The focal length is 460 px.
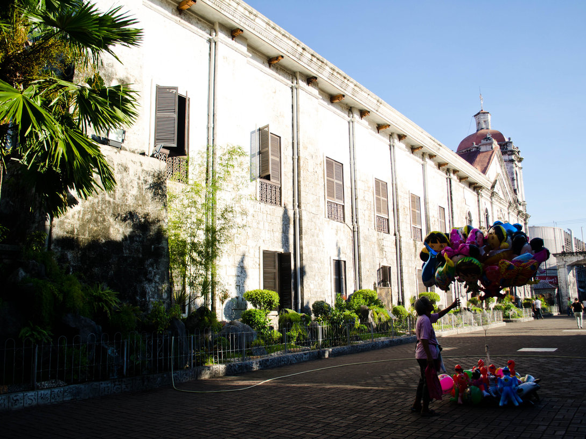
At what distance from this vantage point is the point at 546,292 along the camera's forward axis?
49.9 metres

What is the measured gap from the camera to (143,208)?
1084 centimetres

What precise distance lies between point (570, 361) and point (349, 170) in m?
12.0

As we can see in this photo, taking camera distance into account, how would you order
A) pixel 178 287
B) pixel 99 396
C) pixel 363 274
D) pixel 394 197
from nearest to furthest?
pixel 99 396 → pixel 178 287 → pixel 363 274 → pixel 394 197

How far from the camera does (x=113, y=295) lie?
8935 millimetres

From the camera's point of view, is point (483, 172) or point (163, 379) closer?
point (163, 379)

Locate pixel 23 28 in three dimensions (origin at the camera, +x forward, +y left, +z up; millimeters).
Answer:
(7696, 4449, 3161)

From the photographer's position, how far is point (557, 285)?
43.9m

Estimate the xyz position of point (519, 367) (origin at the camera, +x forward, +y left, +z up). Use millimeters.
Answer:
(8980, -4400, -2882)

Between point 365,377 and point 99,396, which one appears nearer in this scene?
point 99,396

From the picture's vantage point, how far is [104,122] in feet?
25.4

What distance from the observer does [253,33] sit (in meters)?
15.0

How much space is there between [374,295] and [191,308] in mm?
8261

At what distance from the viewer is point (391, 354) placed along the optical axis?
1252cm

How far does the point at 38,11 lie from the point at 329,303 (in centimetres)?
1315

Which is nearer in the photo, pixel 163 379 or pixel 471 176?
pixel 163 379

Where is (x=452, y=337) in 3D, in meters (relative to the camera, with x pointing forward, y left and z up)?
(17.64, -6.07, -4.50)

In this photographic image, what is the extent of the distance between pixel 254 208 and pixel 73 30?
8296 mm

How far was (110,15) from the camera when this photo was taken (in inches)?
287

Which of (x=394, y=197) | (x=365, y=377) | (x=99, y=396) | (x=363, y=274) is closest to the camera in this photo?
(x=99, y=396)

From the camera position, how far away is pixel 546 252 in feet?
22.4

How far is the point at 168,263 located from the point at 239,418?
6.00 metres

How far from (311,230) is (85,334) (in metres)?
10.2
